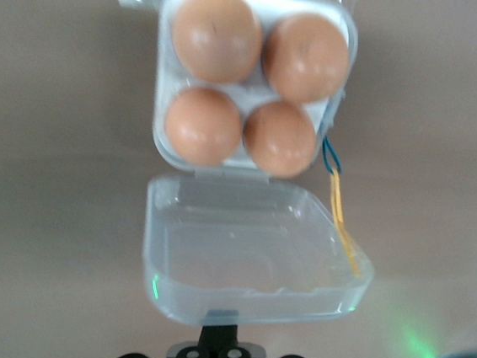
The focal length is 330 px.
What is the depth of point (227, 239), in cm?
20.0
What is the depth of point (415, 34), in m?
0.21
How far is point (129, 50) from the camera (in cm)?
18.5
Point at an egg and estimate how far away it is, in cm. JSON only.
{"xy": [281, 138], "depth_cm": 18.2}
